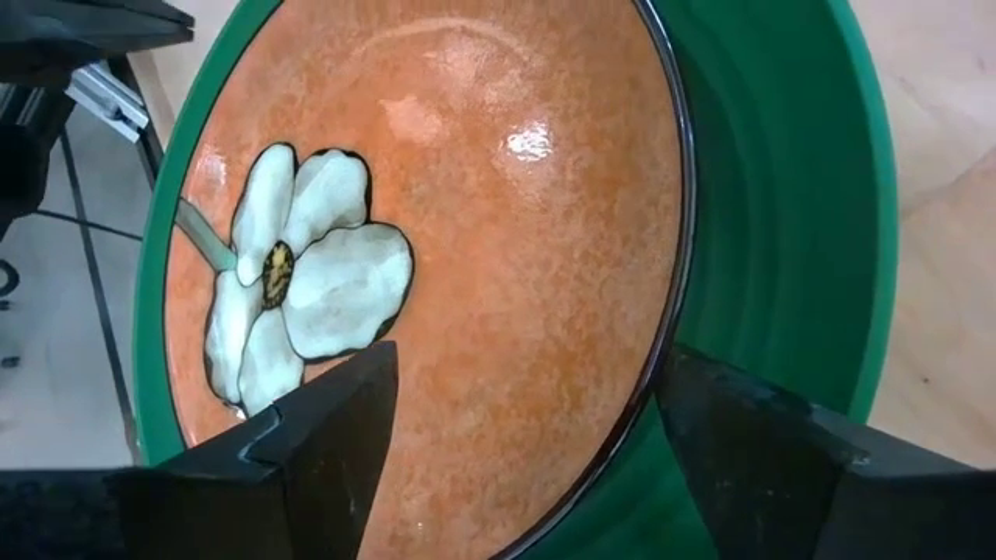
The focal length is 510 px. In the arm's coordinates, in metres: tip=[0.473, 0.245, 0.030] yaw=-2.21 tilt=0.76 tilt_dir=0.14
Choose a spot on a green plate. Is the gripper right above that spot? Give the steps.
Green plate: at (752, 288)
Going straight down, the gripper lands at: (594, 361)
Gap right in the image ≈ 0.038 m
Gap up in the image ≈ 0.018 m
Image right, in the arm's axes = (cos(yaw), sin(yaw)) = (cos(-2.21), sin(-2.21)) = (-0.597, -0.803)
Image up, in the arm's axes = (-sin(yaw), cos(yaw)) = (0.803, -0.597)
Move = gap right * image right + gap up * image up = 0.038 * (-0.597, -0.803) + 0.018 * (0.803, -0.597) = (-0.008, -0.041) m
New position = tip + move = (0.473, 0.245) + (-0.008, -0.041) = (0.465, 0.204) m
Length of the move = sqrt((-0.008)^2 + (-0.041)^2) = 0.042 m
Lined up (within 0.02 m)? 0.042 >= 0.02, so no
